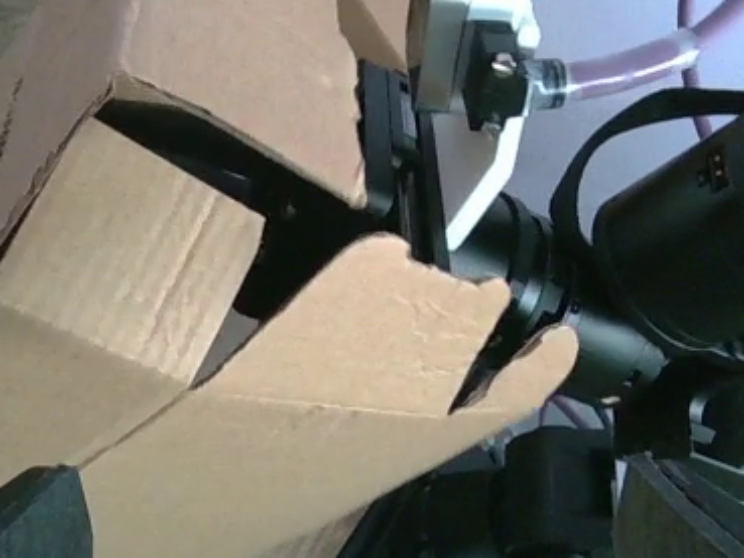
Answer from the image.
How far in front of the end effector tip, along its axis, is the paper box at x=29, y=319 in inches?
2.1 inches.
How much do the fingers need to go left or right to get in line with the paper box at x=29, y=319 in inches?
2.4 inches left.
